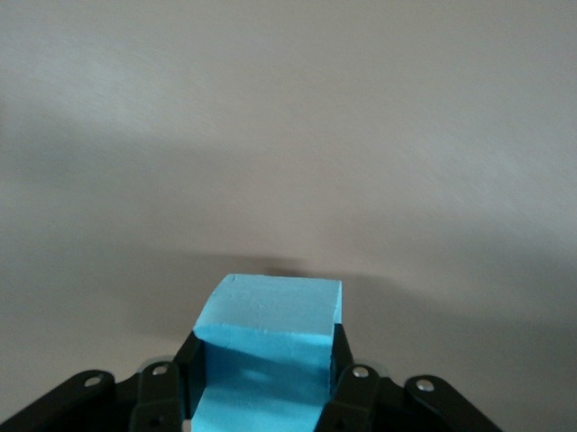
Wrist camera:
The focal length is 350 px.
Input: What's the range from the camera to the light blue foam cube near (269, 346), in centimeters?
Output: 13.1
Input: How much distance separates the camera from the spot at pixel (330, 325), in centimeters?
Output: 13.5
Input: What is the distance between the camera and the spot at pixel (203, 195), in centimeters?
Output: 22.8
Input: The spot at pixel (334, 85): less than 40 cm from camera? Yes or no?
Output: Yes
Input: Distance from camera: which is greater, the spot at pixel (414, 413) or the spot at pixel (430, 149)?
Output: spot at pixel (430, 149)
Input: The spot at pixel (132, 406) — depth, in centimeters?
Output: 10.4
Input: Tell me the distance from the camera to the spot at pixel (434, 24). In centimeters, please.
Output: 20.5
Input: I want to know how far the light blue foam cube near (269, 346) is from the spot at pixel (203, 195). In centimeters, please.
Output: 12.6
